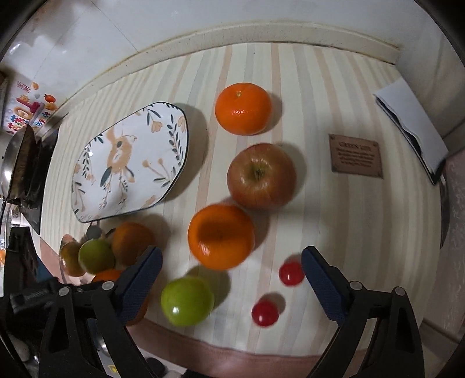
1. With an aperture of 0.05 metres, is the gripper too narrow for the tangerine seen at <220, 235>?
Yes
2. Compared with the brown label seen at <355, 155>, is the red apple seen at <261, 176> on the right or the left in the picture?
Left
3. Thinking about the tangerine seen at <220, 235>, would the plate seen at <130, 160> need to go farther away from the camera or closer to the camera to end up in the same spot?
Closer
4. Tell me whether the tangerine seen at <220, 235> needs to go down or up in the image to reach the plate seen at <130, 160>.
Up
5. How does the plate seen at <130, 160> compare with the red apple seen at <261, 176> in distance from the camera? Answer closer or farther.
Farther
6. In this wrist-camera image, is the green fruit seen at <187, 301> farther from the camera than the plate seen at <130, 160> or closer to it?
Closer
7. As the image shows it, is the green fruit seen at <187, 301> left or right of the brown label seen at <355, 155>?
Left
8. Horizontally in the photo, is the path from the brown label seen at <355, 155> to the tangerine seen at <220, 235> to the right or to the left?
Left
